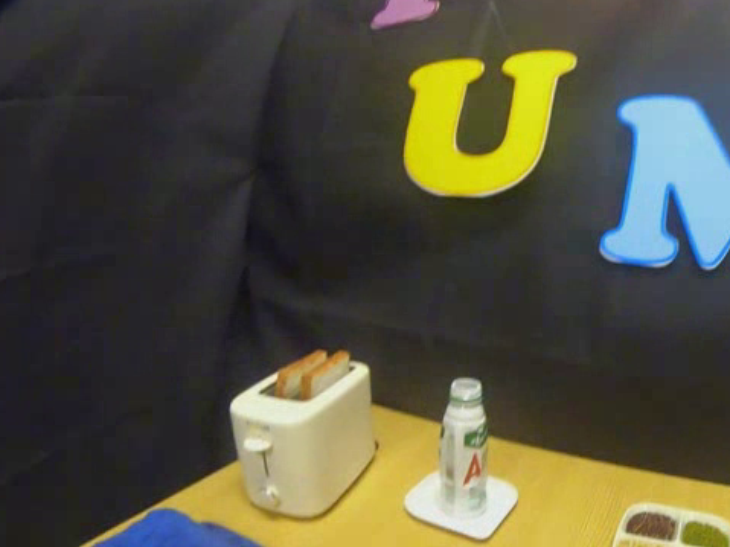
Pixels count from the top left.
Assess if the surface at 406,457 is at a larger distance from the camera than the bottle at 464,450.
[1] No
[2] Yes
2
Quick one: depth of the toaster at 304,436?
[1] 104 cm
[2] 33 cm
[3] 185 cm
[4] 58 cm
4
Tell me the distance between the camera and the surface at 515,171.
[1] 31 cm
[2] 67 cm
2
Next, the distance between the bottle at 464,450 and the toaster at 304,436.
[1] 20 cm
[2] 10 cm
1
